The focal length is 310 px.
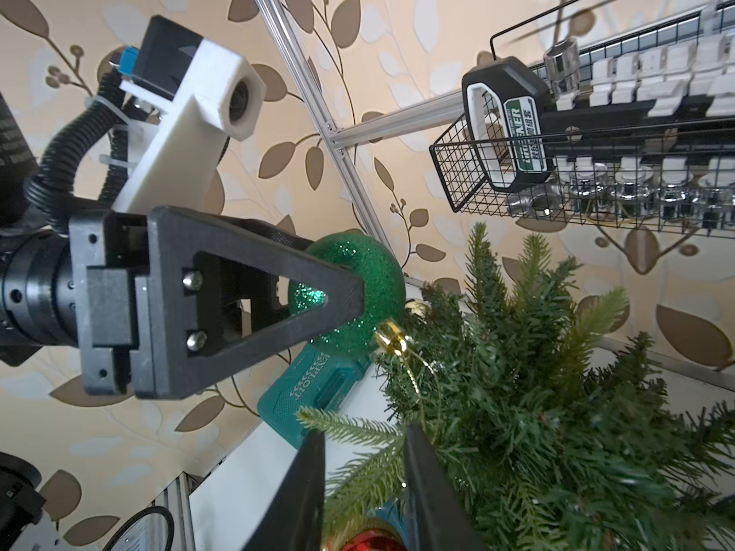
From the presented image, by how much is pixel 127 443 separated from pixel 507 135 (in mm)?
886

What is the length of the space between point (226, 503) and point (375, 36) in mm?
896

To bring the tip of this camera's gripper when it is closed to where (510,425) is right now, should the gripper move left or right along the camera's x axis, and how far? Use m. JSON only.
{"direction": "right", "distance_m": 0.081}

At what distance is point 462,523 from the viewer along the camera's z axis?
2.48 inches

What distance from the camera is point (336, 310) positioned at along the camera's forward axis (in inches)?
4.85

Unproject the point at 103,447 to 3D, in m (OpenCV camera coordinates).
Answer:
(-0.560, 0.339, 0.633)

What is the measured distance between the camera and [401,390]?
0.737ft

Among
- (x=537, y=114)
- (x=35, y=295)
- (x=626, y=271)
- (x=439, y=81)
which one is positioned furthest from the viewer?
(x=439, y=81)

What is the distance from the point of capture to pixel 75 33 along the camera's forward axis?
490mm

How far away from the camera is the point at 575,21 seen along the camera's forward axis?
33.6cm

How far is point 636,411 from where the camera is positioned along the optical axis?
15.5 centimetres

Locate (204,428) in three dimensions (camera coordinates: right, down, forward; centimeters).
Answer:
(-40.5, 35.3, 75.0)

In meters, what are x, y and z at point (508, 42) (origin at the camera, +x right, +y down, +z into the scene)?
(0.174, -0.271, 0.389)

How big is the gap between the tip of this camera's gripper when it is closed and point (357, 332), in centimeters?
5.1

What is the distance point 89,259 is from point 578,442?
238 millimetres

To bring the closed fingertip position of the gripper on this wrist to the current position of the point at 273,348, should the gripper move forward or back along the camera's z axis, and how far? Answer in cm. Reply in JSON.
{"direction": "forward", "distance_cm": 2.9}

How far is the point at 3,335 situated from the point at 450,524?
0.675ft

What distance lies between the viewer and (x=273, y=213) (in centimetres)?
74.9

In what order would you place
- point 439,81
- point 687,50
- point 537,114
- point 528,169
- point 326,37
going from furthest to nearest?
point 326,37 → point 439,81 → point 528,169 → point 537,114 → point 687,50

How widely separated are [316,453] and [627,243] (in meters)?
0.50

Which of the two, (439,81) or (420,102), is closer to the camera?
(439,81)

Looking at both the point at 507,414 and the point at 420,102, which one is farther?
the point at 420,102

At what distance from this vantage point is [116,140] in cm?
14.9

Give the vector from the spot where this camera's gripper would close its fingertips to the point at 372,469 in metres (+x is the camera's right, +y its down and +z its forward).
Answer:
(0.006, 0.054, 0.082)

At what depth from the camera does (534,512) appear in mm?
184

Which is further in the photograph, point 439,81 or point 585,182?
point 439,81
